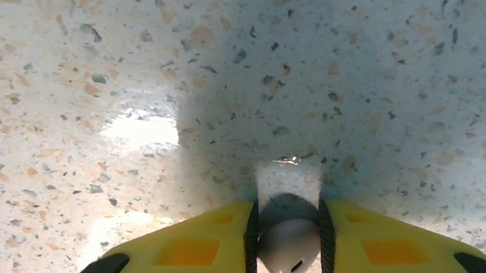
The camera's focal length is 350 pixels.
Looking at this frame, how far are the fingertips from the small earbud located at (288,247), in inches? 0.3
